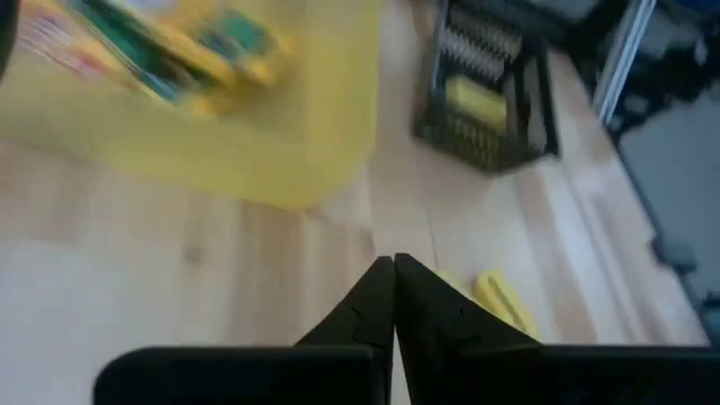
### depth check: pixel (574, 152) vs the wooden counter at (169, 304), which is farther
pixel (574, 152)

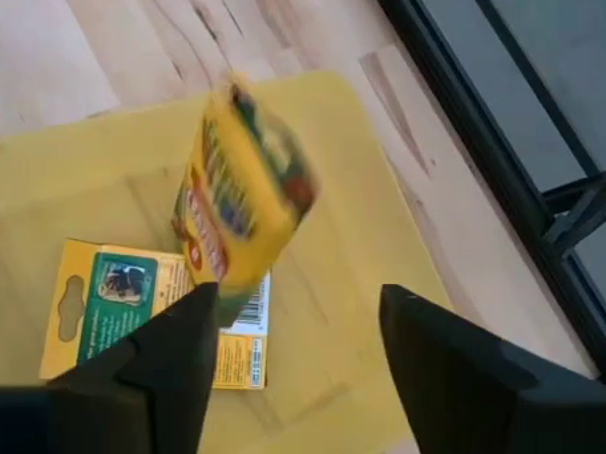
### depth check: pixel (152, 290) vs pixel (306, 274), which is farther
pixel (306, 274)

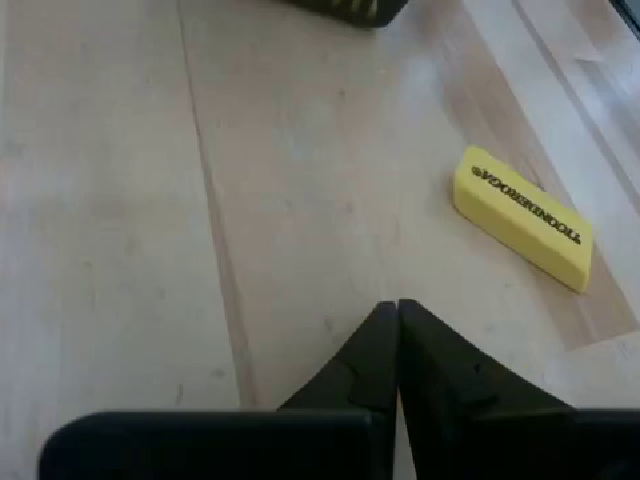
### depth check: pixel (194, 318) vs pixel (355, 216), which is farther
pixel (355, 216)

